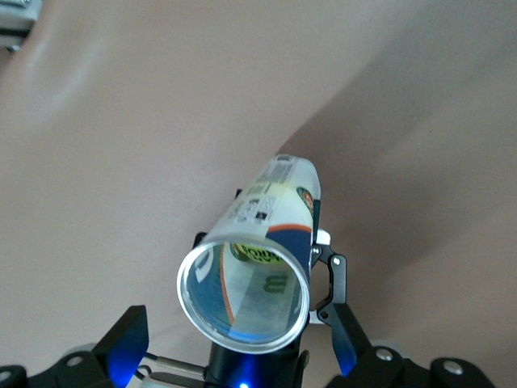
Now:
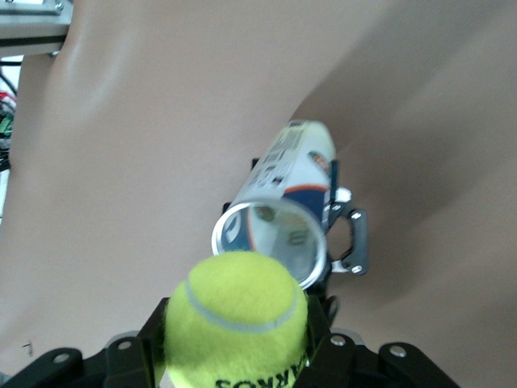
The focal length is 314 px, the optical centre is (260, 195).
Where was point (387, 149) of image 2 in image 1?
[368, 191]
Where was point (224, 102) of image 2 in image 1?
[199, 123]
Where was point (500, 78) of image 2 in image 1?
[487, 132]
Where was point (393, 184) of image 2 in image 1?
[371, 230]
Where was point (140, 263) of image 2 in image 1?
[88, 290]
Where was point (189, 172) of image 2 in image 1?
[153, 194]
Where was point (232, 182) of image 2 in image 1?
[199, 210]
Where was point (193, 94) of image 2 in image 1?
[166, 110]
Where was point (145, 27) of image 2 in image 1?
[120, 33]
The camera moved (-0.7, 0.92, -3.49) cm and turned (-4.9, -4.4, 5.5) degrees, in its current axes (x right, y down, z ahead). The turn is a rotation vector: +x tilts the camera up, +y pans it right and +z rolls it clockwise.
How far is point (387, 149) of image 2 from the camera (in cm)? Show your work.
Same point in image 1: (368, 191)
Lens distortion: small
Without the rotation = (368, 191) rotated by (4.9, 4.4, -5.5) degrees = (394, 152)
Shift in x = 394 - 387 = 7 px, too small to triangulate
Estimated depth ~ 36.8 cm
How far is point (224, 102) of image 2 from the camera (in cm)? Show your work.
Same point in image 1: (199, 123)
Lens distortion: small
Without the rotation = (199, 123) rotated by (4.9, 4.4, -5.5) degrees = (215, 100)
Shift in x = 215 - 224 = -9 px, too small to triangulate
Estimated depth ~ 38.4 cm
